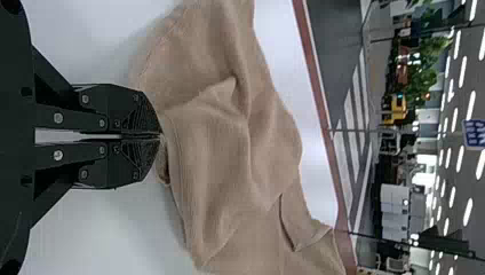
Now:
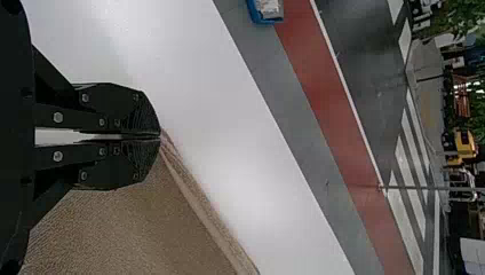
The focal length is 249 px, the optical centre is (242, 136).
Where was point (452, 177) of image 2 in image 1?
[384, 134]
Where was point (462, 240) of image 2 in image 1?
[383, 185]
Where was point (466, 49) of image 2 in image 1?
[413, 22]
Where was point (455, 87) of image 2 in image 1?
[399, 57]
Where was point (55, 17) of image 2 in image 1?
out of view
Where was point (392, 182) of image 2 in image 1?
[339, 128]
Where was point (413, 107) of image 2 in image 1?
[364, 66]
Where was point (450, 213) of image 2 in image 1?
[377, 164]
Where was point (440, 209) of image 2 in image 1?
[371, 160]
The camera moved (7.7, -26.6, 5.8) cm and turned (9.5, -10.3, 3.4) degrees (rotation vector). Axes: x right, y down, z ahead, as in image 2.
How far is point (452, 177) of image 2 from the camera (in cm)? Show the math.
Same point in image 1: (384, 134)
Lens distortion: small
With the camera's turn undone = (384, 134) rotated by (-9.5, 10.3, -3.4) degrees = (454, 167)
Parallax in y = 167 − 177 = -10 px
Pixels from centre = 167 − 136 = 31 px
Depth = (focal length × move down − pixels from centre × move ahead) ÷ parallax = (249 × (-26.6) − 31 × 5.8) ÷ (-10) = (-6623.4 − 179.8) ÷ (-10) = -6803.2 ÷ (-10) = 680.3 cm
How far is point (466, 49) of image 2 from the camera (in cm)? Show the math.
Same point in image 1: (413, 22)
Lens distortion: small
With the camera's turn undone = (413, 22) rotated by (-9.5, 10.3, -3.4) degrees = (466, 44)
Parallax in y = 44 − 49 = -5 px, too small to triangulate
Depth by eye ≈ 757.2 cm
